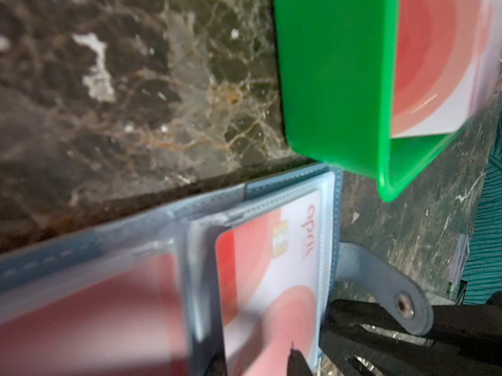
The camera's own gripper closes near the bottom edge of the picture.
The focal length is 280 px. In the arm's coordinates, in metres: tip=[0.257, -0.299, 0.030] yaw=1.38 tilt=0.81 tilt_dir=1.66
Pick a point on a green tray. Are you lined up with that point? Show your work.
Green tray: at (335, 8)
Where the gripper would land if lowered vertically: (247, 359)
Gap right in the image ≈ 0.011 m
Gap up in the image ≈ 0.100 m
Image right, in the arm's axes = (cos(yaw), sin(yaw)) = (cos(1.38), sin(1.38)) = (0.190, 0.982)
Image up, in the arm's axes = (-sin(yaw), cos(yaw)) = (-0.982, 0.190)
Move = gap right × image right + gap up × image up = 0.011 × (0.190, 0.982) + 0.100 × (-0.982, 0.190) = (-0.096, 0.030) m
Target = tip + move = (0.257, -0.299) + (-0.096, 0.030) = (0.161, -0.269) m
Length of the move = √((-0.096)² + 0.030²) = 0.101 m
Lined up (within 0.02 m)? 0.101 ≥ 0.02, so no
